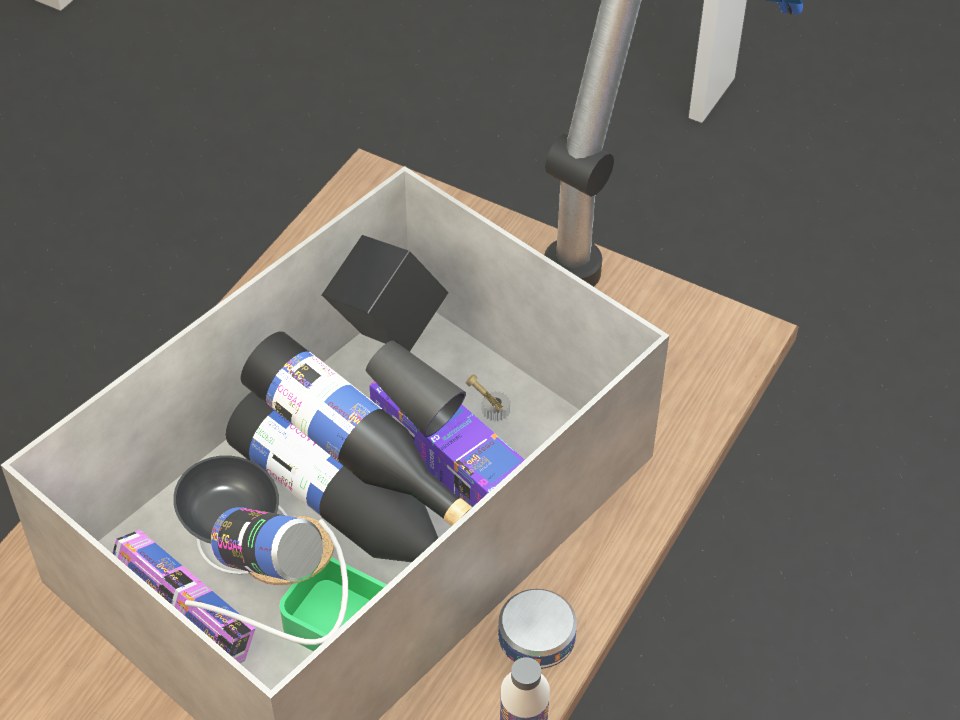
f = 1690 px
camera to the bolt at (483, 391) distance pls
2.03 meters
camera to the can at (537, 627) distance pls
1.83 meters
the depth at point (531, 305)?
2.00 meters
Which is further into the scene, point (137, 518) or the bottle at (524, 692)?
point (137, 518)
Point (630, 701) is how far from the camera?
2.62 meters
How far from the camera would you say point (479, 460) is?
1.92 meters
